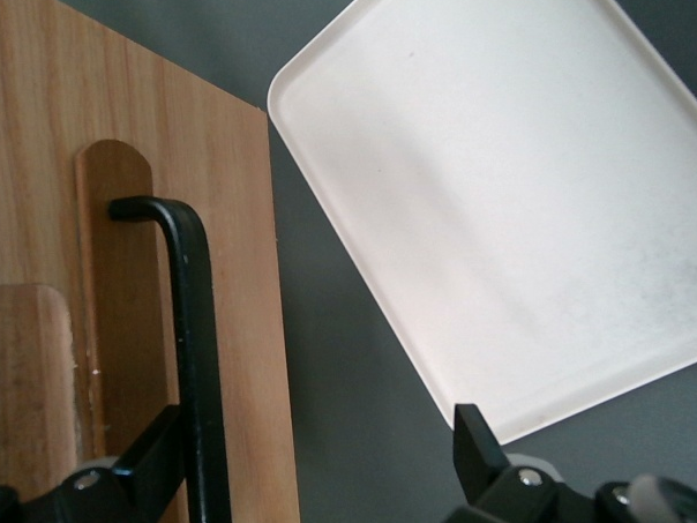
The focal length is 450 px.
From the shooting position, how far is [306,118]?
0.422m

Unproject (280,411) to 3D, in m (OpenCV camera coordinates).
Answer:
(-0.036, 0.081, 0.238)

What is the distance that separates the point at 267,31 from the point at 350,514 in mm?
475

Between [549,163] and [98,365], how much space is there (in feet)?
1.071

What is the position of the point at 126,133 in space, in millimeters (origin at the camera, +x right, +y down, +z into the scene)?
(-86, -50, 171)

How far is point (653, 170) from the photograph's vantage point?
31.4 centimetres

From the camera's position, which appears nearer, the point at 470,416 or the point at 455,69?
the point at 470,416

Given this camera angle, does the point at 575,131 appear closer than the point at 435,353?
Yes

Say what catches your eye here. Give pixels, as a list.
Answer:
- black wire bar handle (189, 329)

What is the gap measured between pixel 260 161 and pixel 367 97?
176 millimetres

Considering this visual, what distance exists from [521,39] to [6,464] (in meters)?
0.394

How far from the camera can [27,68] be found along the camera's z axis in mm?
139

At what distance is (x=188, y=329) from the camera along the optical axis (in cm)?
13.2

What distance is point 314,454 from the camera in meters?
0.434

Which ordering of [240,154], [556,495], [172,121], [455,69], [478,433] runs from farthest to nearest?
[455,69] → [240,154] → [172,121] → [478,433] → [556,495]

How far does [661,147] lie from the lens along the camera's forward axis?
1.021 ft

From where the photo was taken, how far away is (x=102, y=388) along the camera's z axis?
0.140 m

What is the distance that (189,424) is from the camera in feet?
0.426
